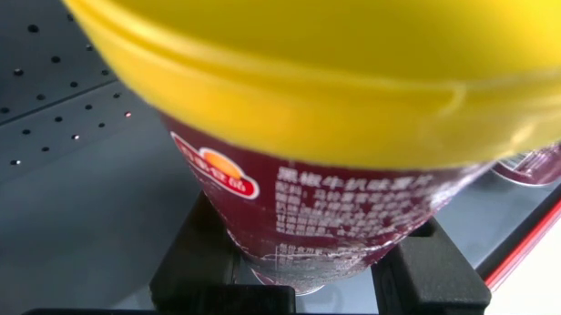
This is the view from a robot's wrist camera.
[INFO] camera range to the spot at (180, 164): 28 centimeters
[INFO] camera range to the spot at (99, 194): 26 centimeters
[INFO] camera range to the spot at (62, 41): 21 centimeters
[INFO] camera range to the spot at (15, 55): 20 centimeters
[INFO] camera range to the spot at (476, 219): 26 centimeters
